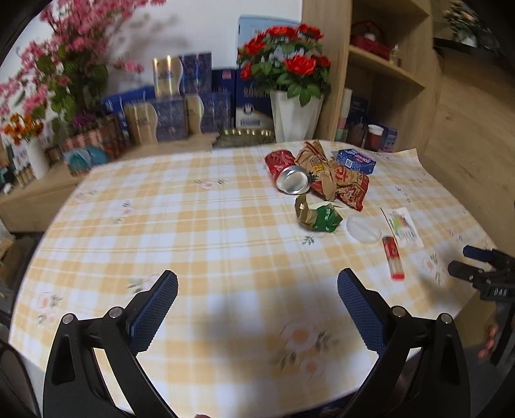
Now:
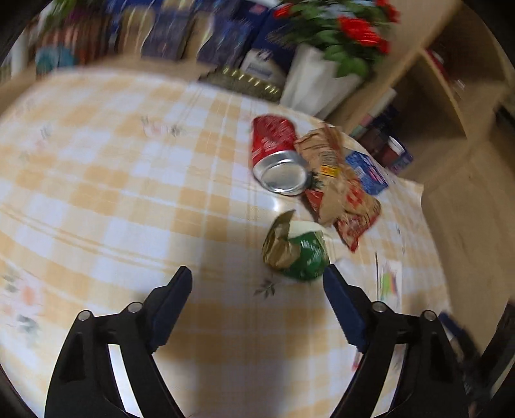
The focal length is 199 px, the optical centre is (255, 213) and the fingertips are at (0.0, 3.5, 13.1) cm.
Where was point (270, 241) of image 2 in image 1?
[298, 212]
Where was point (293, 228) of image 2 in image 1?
[311, 206]
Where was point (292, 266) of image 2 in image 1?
[316, 221]
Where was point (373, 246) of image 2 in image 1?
[377, 204]
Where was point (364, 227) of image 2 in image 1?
[360, 192]
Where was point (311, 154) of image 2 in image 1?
[305, 163]
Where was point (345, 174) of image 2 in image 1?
[329, 165]
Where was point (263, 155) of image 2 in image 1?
[278, 174]
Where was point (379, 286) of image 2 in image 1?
[390, 225]
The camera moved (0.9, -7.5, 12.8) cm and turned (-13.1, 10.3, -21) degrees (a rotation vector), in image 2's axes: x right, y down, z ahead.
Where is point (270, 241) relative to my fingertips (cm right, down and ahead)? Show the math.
In image 1: (298, 212)
Lens distortion: small
Without the rotation = (298, 212) rotated by (13.1, -10.3, 21) degrees = (269, 176)
Shift in y = 176 - 241 = -65 px
Pixels from centre = 176 - 213 = -37 px
Depth = (focal length × move down - pixels from centre × move ahead) / shift = (199 × (-7.5) - (-37) × 12.8) / (-65) = (-1492.5 - (-473.6)) / (-65) = -1018.9 / (-65) = 15.7 cm
Right of the camera = (x - centre x) × depth / focal length = (270 - 255) × 15.7 / 199 = 1.2 cm
Down from the camera = (y - centre y) × depth / focal length = (241 - 213) × 15.7 / 199 = 2.2 cm
Offset = (right, down, depth) - fingertips = (1.2, 2.2, 15.7) - (0.0, 3.5, 13.1) = (1.2, -1.3, 2.6) cm
Between the fingers? no
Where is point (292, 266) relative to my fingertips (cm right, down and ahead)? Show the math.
In image 1: (316, 221)
Lens distortion: small
Without the rotation = (316, 221) rotated by (13.1, -10.3, 21) degrees = (281, 191)
Shift in y = 191 - 266 = -75 px
Pixels from centre = 191 - 213 = -22 px
Depth = (focal length × move down - pixels from centre × move ahead) / shift = (199 × (-7.5) - (-22) × 12.8) / (-75) = (-1492.5 - (-281.6)) / (-75) = -1210.9 / (-75) = 16.1 cm
Right of the camera = (x - centre x) × depth / focal length = (292 - 255) × 16.1 / 199 = 3.0 cm
Down from the camera = (y - centre y) × depth / focal length = (266 - 213) × 16.1 / 199 = 4.3 cm
Offset = (right, down, depth) - fingertips = (3.0, 4.3, 16.1) - (0.0, 3.5, 13.1) = (3.0, 0.8, 3.0) cm
Between the fingers? no
